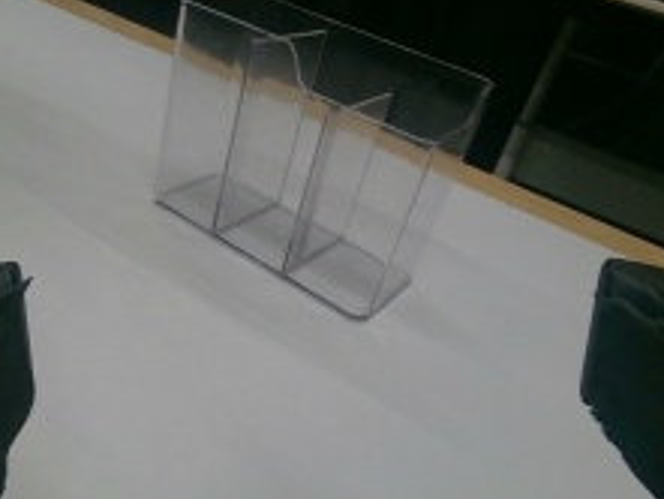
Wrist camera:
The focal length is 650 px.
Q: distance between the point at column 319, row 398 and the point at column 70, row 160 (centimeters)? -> 19.2
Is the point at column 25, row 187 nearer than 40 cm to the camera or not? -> Yes.
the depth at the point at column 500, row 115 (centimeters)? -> 172.3
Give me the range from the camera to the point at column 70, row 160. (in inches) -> 13.1
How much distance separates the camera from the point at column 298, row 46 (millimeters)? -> 291
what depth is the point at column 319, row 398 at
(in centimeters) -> 23.8
